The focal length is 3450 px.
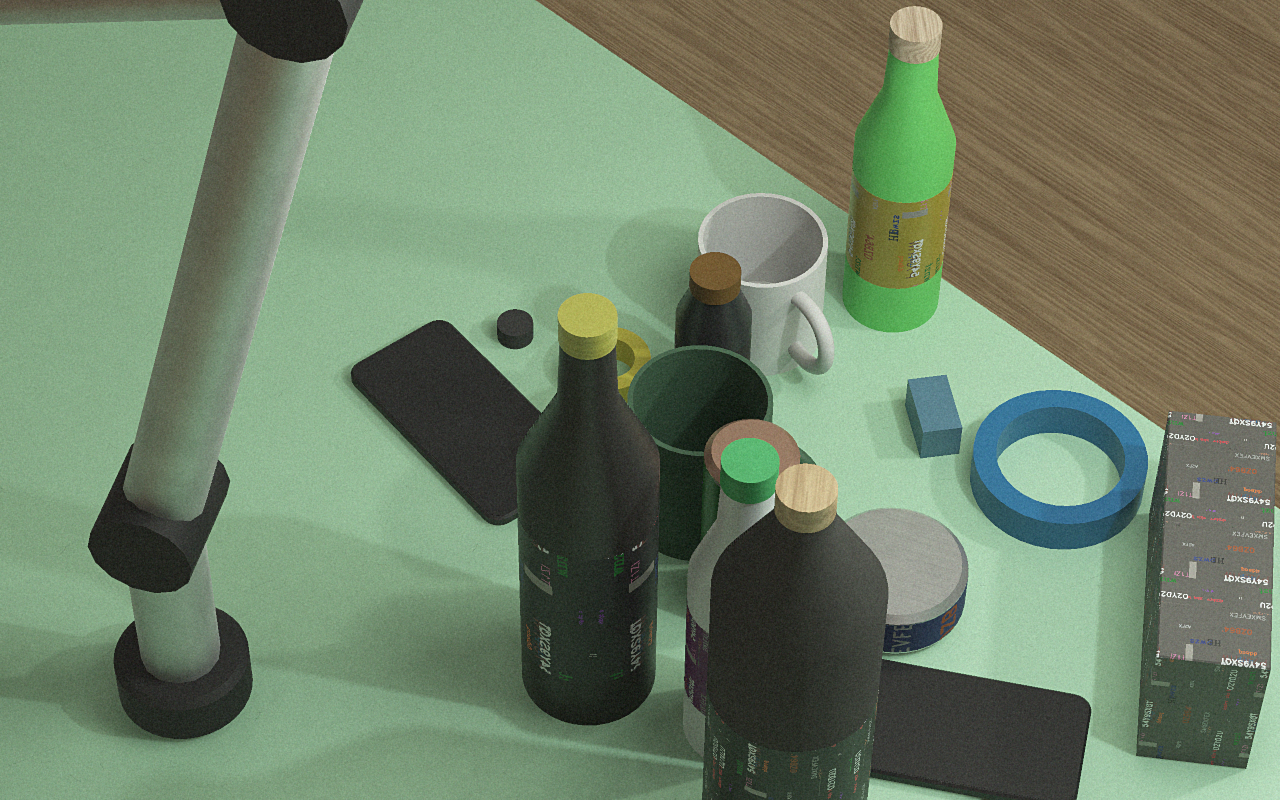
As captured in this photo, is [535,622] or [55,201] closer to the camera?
[535,622]

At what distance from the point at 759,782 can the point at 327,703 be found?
0.299 meters

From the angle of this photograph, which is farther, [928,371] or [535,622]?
[928,371]

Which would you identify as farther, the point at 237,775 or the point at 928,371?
the point at 928,371

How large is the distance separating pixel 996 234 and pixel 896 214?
1.080 meters

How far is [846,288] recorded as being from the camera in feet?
6.989

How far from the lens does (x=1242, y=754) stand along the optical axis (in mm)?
1908

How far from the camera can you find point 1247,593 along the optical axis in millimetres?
1880

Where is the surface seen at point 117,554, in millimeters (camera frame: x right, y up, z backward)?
(-274, -81, -1812)

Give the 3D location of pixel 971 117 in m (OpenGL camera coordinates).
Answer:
(0.309, 0.263, -3.213)

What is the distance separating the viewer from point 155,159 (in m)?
2.221

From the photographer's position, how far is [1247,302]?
3064mm

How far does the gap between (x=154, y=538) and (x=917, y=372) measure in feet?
1.752

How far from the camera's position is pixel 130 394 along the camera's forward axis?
2091mm

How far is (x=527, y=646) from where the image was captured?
6.271 ft

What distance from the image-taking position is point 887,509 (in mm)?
1993

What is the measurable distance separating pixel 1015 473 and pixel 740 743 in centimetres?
37.8

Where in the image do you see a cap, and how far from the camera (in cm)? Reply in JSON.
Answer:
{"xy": [515, 329], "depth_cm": 211.1}
